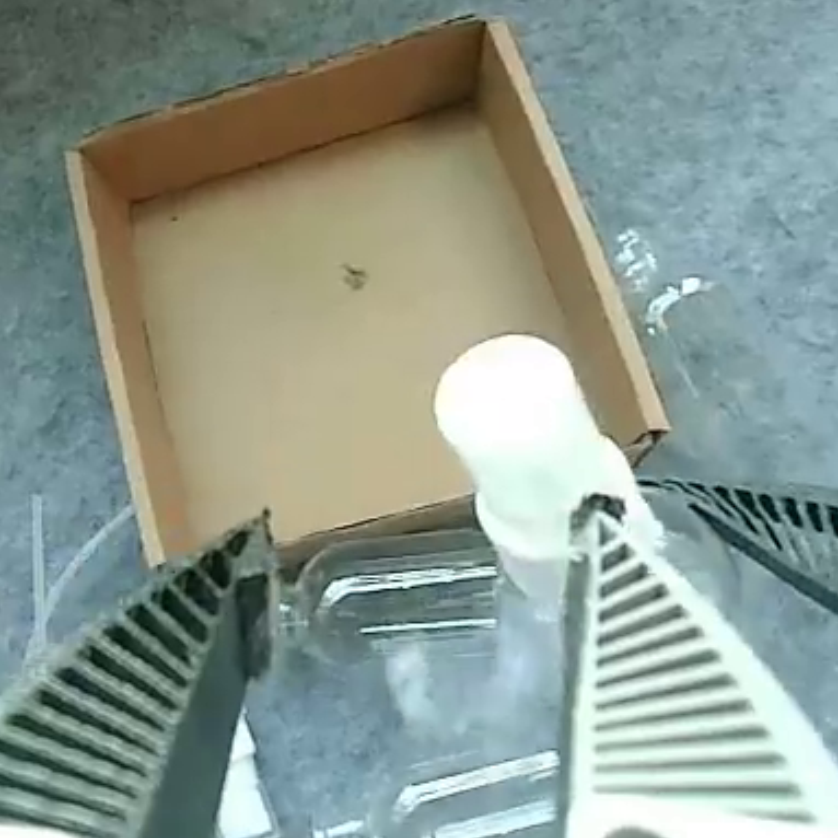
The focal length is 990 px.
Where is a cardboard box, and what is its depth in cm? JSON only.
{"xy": [305, 235], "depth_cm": 35.7}
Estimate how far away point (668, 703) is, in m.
0.091
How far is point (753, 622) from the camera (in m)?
0.293
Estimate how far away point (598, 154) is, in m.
0.352
